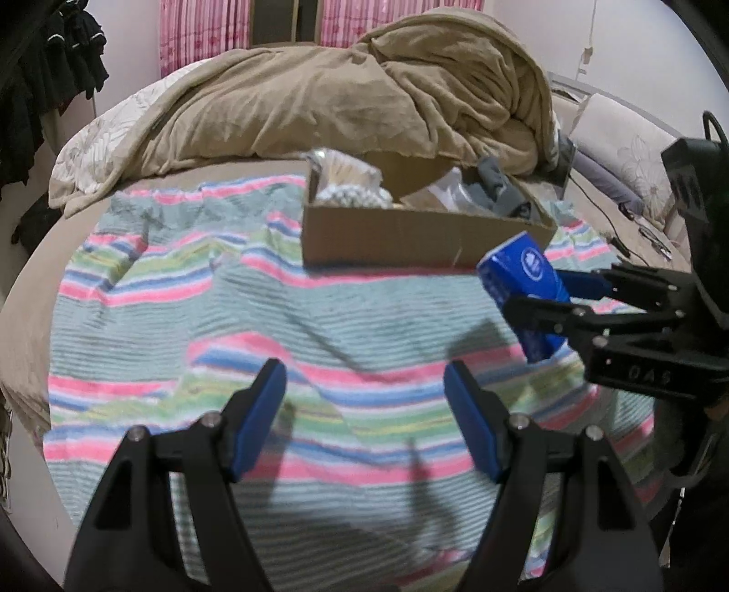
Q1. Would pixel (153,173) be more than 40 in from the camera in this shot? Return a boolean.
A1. false

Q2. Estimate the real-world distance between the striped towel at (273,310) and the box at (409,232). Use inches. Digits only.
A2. 4.9

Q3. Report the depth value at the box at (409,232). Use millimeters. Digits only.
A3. 228

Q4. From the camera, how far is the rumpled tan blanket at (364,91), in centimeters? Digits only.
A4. 41.9

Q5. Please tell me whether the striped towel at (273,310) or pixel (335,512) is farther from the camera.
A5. striped towel at (273,310)

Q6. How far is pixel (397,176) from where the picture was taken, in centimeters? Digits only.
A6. 30.7

